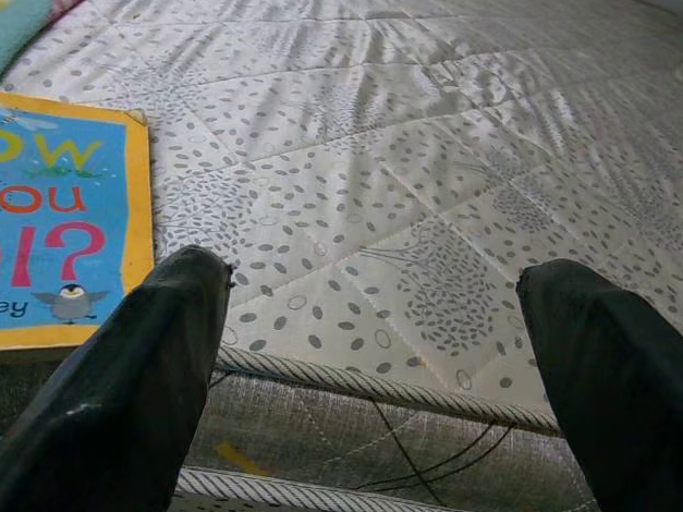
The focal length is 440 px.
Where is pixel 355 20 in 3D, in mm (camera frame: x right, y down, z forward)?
(17, -275, 518)

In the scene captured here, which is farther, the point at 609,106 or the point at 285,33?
the point at 609,106

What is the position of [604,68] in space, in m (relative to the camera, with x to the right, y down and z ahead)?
(0.420, -0.301, 0.711)

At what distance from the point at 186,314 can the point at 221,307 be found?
23 mm

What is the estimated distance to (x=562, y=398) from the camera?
0.279ft

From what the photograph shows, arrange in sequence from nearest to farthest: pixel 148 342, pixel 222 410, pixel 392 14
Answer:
1. pixel 148 342
2. pixel 222 410
3. pixel 392 14

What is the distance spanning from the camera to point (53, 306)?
7.21 inches

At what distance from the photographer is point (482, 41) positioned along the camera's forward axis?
0.604 meters

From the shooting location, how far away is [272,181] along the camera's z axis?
0.287 m

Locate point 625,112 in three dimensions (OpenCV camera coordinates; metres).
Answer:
(0.375, -0.189, 0.586)

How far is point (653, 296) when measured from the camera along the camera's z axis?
0.326 meters

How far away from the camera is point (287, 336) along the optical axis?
0.217m

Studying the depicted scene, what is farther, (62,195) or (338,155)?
(338,155)

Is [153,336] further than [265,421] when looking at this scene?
No

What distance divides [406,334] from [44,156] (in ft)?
0.710

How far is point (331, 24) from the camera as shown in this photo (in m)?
0.487

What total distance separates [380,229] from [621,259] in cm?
20.2

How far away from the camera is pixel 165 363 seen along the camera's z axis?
6.5cm

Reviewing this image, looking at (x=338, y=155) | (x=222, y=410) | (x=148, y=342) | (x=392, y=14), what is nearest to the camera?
(x=148, y=342)

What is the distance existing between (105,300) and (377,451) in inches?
5.53

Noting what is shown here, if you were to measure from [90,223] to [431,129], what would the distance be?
286 mm

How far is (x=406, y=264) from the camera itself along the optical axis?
0.893 feet

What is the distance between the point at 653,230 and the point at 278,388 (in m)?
0.369
